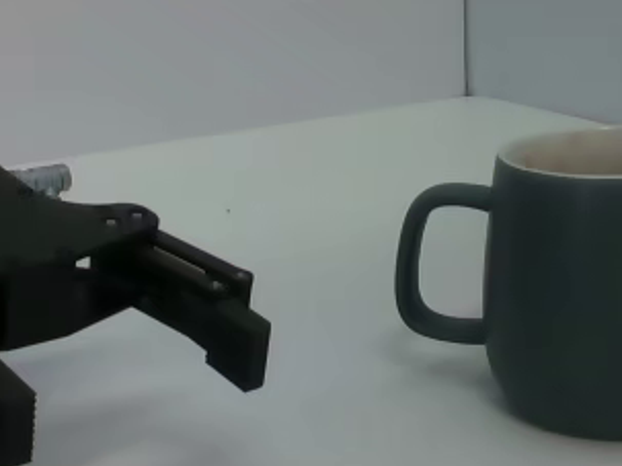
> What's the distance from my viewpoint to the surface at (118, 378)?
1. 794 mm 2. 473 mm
2. 473 mm
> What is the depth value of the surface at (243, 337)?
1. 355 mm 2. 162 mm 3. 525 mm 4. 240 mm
1. 355 mm
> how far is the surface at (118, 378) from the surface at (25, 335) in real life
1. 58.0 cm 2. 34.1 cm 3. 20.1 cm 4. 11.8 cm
4. 11.8 cm
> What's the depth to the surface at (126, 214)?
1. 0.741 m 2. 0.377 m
2. 0.377 m
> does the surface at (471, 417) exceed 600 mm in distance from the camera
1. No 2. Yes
1. No
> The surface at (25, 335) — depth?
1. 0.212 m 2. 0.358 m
2. 0.358 m
